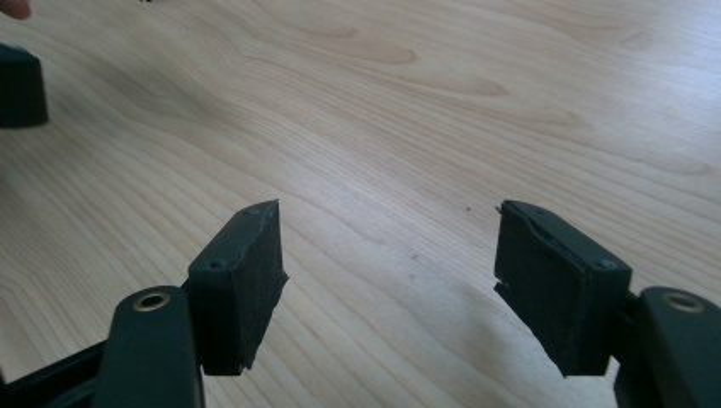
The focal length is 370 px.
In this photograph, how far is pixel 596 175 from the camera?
0.147 metres

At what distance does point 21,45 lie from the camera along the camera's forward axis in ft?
0.872

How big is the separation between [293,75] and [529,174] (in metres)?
0.131

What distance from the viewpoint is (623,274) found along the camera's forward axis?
0.216ft

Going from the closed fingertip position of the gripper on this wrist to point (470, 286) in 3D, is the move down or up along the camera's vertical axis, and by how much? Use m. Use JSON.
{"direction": "down", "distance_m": 0.024}

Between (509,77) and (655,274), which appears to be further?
(509,77)

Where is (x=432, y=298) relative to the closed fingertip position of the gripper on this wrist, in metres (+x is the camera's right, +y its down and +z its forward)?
(0.018, 0.028, 0.022)

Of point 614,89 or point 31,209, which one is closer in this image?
point 614,89

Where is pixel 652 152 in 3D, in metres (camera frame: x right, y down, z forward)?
(0.118, -0.021, 0.148)

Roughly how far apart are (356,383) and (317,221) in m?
0.064

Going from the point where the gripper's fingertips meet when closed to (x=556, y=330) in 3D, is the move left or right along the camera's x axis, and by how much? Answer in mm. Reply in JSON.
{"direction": "right", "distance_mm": 32}

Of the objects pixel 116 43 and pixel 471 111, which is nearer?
pixel 471 111

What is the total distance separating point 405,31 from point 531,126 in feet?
0.296

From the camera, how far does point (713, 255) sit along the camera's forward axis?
12.6 centimetres

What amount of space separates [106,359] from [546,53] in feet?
0.675

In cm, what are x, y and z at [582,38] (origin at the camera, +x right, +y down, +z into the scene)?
(11.1, -8.2, 18.2)

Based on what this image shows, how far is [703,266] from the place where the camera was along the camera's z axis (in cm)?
12.5

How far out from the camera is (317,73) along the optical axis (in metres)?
0.200

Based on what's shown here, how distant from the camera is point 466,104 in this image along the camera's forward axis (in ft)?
0.571

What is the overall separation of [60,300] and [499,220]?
0.188 m

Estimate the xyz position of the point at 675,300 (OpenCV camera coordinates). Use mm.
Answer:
(55, 17, 63)

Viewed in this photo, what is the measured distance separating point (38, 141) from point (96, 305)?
12.2 centimetres

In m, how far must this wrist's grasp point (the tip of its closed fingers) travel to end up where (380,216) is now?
0.041

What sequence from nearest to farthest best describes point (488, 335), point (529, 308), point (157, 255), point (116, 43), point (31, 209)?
point (529, 308), point (488, 335), point (157, 255), point (31, 209), point (116, 43)

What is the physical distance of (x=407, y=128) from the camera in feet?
0.568

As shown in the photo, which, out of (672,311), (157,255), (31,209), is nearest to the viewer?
(672,311)

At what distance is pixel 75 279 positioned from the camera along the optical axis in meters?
0.163
